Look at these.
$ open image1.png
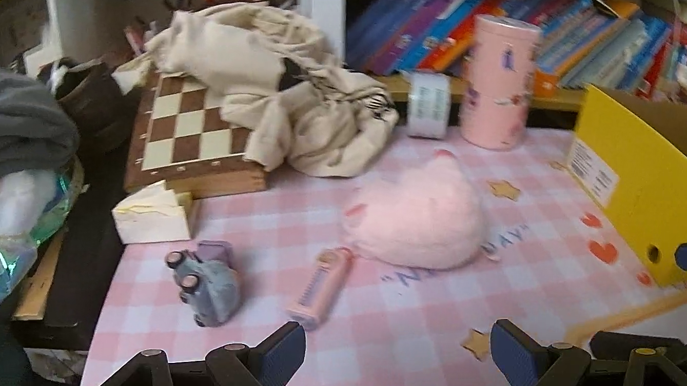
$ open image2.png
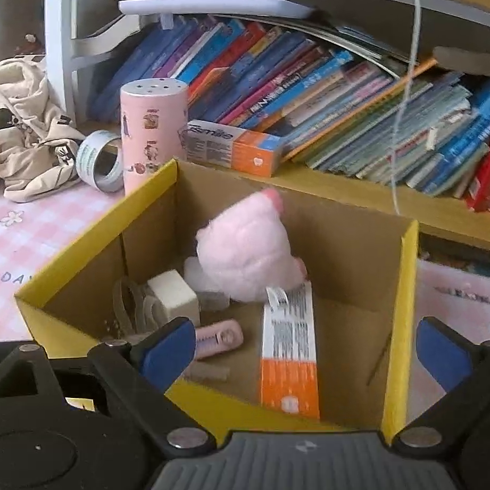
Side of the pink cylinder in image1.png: right.
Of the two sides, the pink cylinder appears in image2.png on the left.
